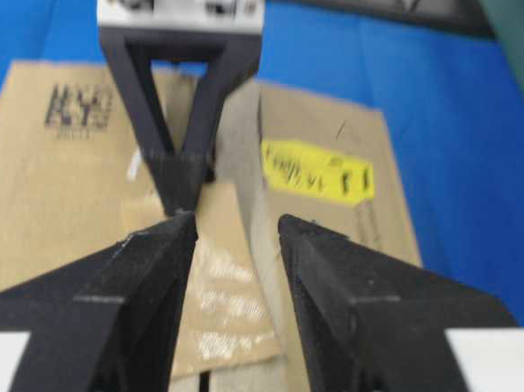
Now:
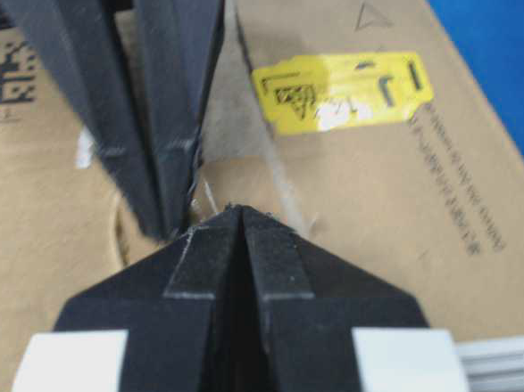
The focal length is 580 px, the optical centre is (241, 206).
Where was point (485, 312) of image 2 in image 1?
hidden
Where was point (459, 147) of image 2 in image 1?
[385, 231]
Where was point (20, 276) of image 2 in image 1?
[76, 240]
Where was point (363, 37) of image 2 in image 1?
[338, 144]
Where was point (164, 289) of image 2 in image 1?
on the gripper
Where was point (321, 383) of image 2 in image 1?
on the gripper
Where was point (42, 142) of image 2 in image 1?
[107, 159]
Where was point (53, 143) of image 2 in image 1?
[114, 161]
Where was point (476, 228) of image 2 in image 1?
hidden
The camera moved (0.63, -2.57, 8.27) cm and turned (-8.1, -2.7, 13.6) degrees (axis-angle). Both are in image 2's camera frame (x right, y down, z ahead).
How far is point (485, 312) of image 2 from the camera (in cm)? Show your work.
Match in image 1: hidden, so can't triangulate
Estimated depth ≈ 16.7 cm
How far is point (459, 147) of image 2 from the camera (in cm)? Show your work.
Match in image 1: (385, 231)
Lens distortion: small
Corrected for the turn = (385, 231) rotated by (8.1, 2.7, -13.6) degrees = (408, 111)
Disparity in x = 408 − 459 = -51 px
Pixels from centre = 408 − 241 = 167 px
Depth = (focal length × move right − pixels from centre × move ahead) / disparity = (580 × 0.63 − 167 × 8.27) / (-51) = (365.4 − 1381.09) / (-51) = -1015.69 / (-51) = 19.9 cm
